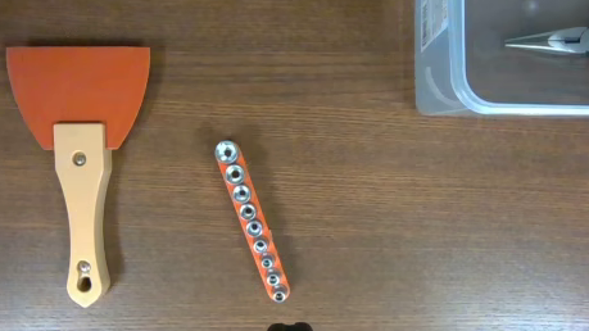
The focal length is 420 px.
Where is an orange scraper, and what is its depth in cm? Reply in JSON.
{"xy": [80, 85], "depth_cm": 28.7}
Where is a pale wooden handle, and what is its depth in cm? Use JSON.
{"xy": [82, 155], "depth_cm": 28.9}
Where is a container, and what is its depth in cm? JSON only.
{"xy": [485, 4], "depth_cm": 30.5}
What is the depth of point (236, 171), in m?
0.294
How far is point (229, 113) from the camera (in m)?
0.304
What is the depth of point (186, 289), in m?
0.311
